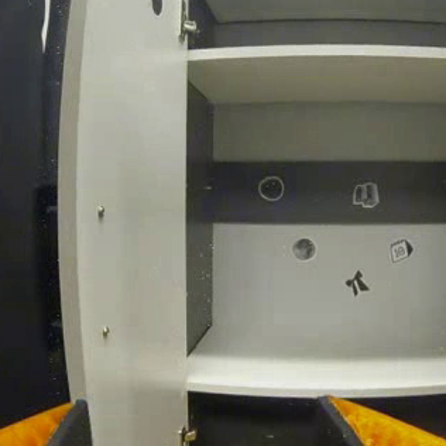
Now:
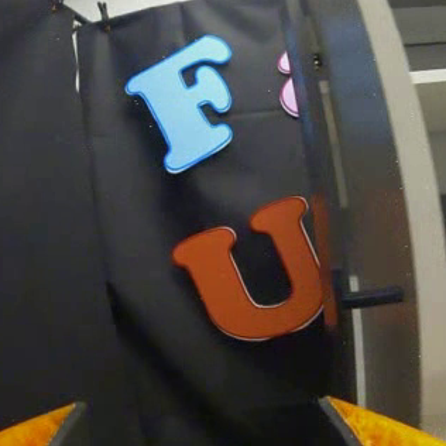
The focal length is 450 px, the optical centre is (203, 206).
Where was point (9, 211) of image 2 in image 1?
out of view
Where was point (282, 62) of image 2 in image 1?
hidden
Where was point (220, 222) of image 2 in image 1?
hidden
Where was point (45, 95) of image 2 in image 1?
[12, 44]
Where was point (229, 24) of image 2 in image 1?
out of view
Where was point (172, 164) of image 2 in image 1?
hidden
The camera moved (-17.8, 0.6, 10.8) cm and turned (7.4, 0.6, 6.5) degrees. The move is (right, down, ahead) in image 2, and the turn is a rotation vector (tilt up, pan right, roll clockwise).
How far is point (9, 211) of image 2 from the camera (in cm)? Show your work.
Match in image 1: out of view, so can't triangulate
Estimated depth: about 75.9 cm
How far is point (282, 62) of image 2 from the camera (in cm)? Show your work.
Match in image 1: hidden, so can't triangulate
Estimated depth: about 96.3 cm
